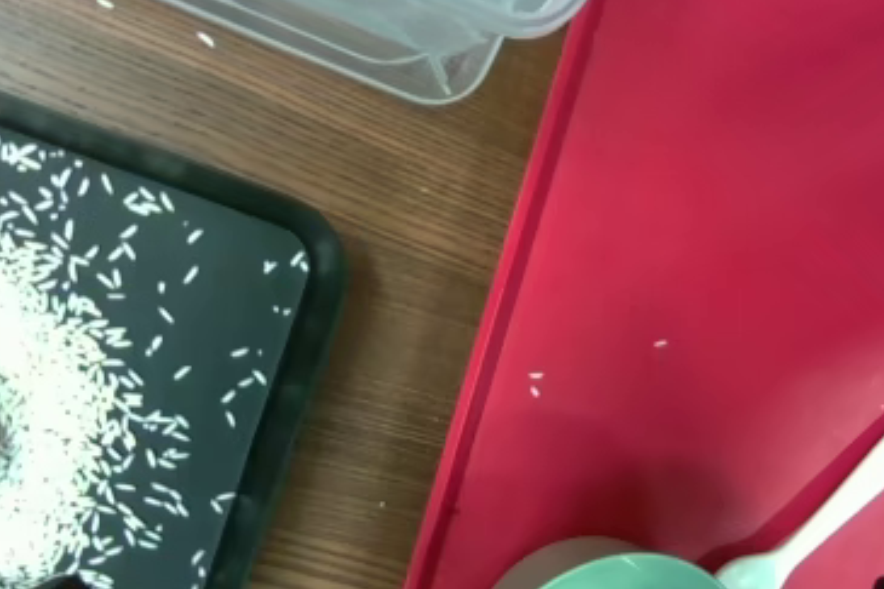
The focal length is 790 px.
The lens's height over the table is 300mm.
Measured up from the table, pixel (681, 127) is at 0mm.
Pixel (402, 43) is 15mm above the table.
